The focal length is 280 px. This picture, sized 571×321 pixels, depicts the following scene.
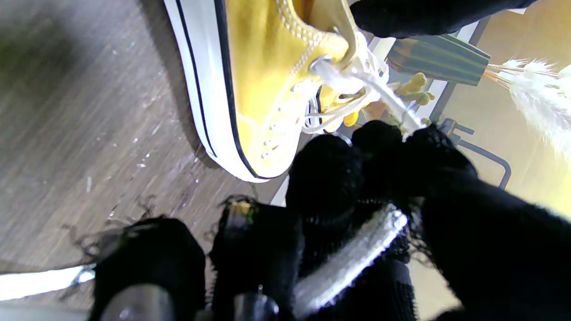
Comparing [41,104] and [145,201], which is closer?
[41,104]

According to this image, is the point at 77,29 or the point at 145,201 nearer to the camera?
the point at 77,29

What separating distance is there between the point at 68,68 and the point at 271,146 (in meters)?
0.125

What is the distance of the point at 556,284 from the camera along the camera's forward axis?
0.049 m

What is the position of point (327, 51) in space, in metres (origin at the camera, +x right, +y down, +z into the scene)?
(0.018, -0.048, 0.127)

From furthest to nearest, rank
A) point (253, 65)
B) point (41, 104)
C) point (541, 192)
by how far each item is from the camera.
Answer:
1. point (541, 192)
2. point (253, 65)
3. point (41, 104)

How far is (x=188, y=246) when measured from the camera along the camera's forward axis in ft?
0.220

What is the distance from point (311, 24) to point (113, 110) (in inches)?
3.90

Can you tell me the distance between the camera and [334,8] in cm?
12.7

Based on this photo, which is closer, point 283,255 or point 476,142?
point 283,255

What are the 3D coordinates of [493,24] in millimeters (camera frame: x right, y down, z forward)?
(434, -283, 613)

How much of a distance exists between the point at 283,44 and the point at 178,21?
0.156ft

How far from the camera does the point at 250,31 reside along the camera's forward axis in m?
0.120

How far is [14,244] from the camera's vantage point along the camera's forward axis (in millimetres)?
110

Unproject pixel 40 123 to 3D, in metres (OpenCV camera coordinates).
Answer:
(-0.088, -0.013, 0.099)

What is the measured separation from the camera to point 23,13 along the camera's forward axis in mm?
80

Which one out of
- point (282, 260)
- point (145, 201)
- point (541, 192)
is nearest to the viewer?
point (282, 260)

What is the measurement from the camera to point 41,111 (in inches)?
3.82

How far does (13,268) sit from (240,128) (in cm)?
12.5

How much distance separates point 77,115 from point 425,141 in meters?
0.130

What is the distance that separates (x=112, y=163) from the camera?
0.463 ft

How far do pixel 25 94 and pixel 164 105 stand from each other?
7.0cm

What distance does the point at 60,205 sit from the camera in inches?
4.85
